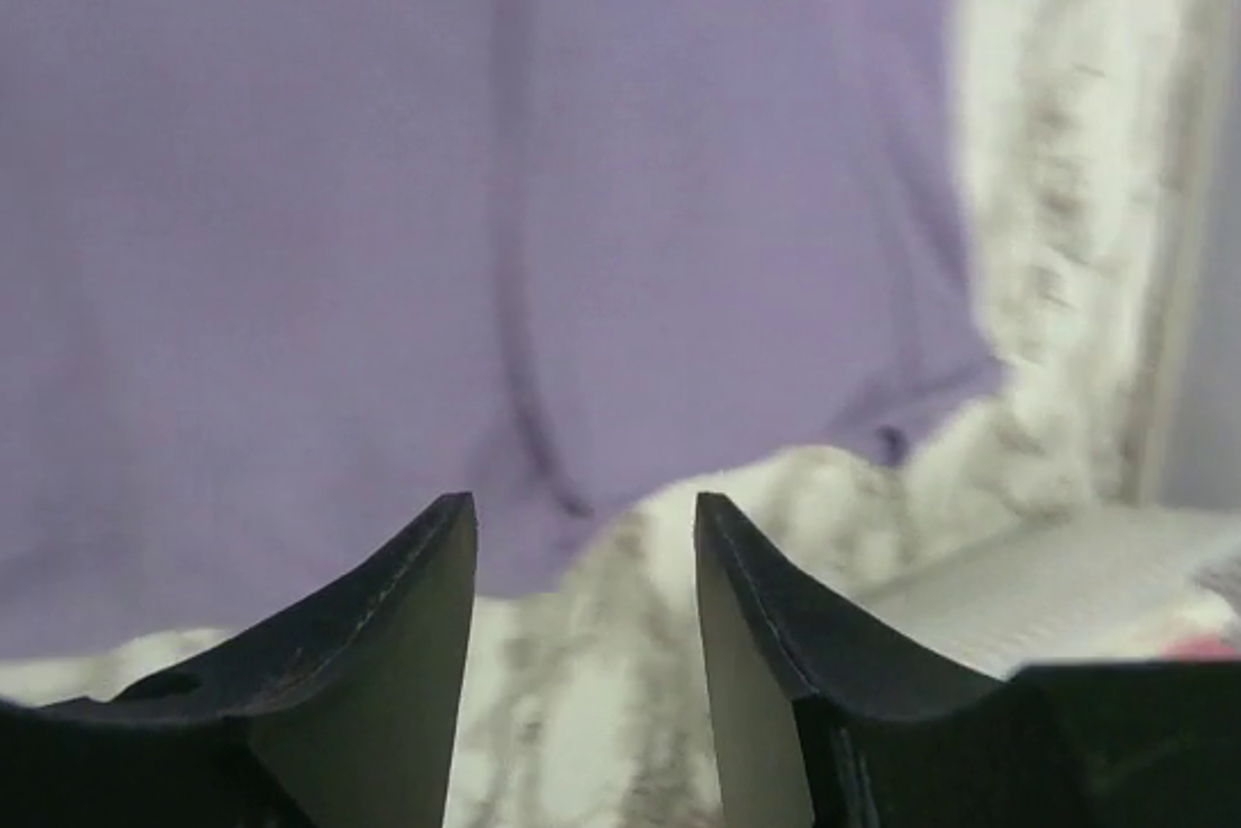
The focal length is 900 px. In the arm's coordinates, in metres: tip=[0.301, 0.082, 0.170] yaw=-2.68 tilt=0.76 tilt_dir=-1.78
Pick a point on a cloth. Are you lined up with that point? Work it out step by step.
Cloth: pixel (343, 185)
Going straight down, the gripper lands at: (342, 334)
Offset right in the picture ≈ 0.005 m
Offset up in the picture ≈ 0.046 m
Picture right, in the arm's axes = (cos(yaw), sin(yaw)) = (cos(-2.68), sin(-2.68)) = (-0.895, -0.445)
Picture up, in the arm's axes = (-sin(yaw), cos(yaw)) = (0.445, -0.895)
Move = offset right × picture right + offset up × picture up = 0.005 × (-0.895, -0.445) + 0.046 × (0.445, -0.895) = (0.016, -0.043) m
Target = tip + move = (0.301, 0.082) + (0.016, -0.043) = (0.317, 0.039) m
Distance to move = √(0.016² + (-0.043)²) = 0.046 m
Lined up (within 0.02 m)? 0.046 ≥ 0.02, so no
